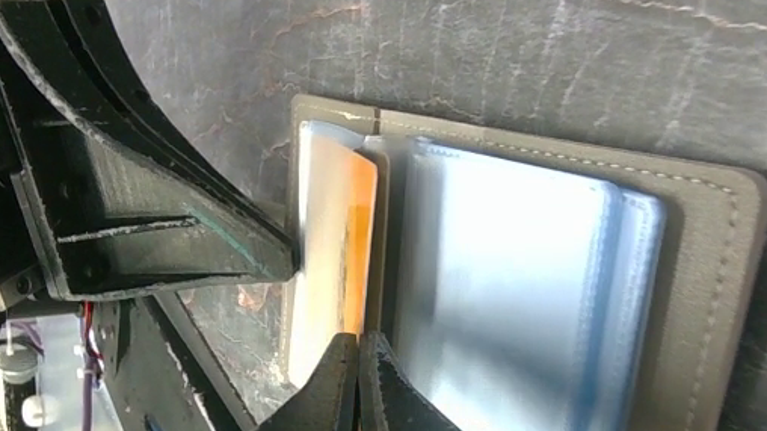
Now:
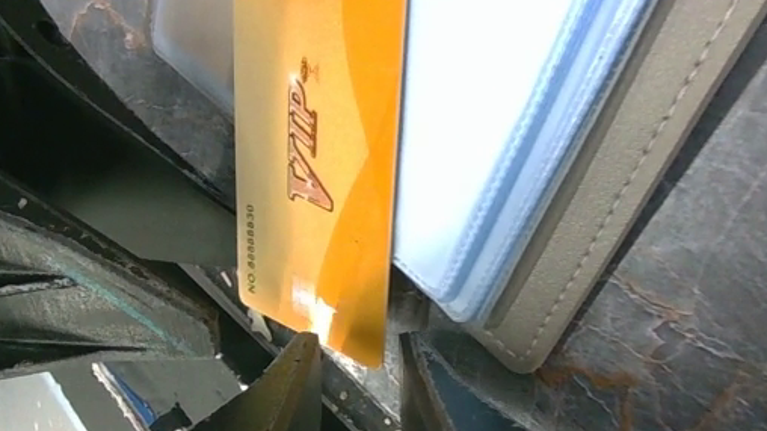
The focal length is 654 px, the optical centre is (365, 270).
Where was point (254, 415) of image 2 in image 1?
on the gripper
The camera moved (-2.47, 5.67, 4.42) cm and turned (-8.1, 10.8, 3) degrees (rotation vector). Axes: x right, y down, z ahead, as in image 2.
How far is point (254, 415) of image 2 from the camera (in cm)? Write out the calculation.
Same point in image 1: it moves with the camera, so can't triangulate
Estimated depth ≈ 9.4 cm
